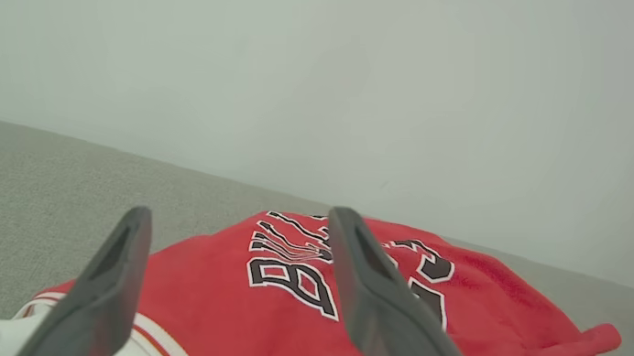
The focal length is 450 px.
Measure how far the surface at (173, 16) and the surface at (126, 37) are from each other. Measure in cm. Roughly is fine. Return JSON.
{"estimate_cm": 6}
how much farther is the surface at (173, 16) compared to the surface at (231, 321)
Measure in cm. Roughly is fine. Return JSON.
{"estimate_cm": 28}
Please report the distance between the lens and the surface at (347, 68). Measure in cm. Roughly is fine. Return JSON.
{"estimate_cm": 59}
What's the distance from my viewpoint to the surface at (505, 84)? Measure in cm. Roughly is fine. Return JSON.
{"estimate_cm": 66}
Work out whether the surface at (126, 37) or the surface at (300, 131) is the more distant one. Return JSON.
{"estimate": "surface at (300, 131)"}
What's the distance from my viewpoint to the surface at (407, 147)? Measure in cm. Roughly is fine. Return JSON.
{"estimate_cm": 67}
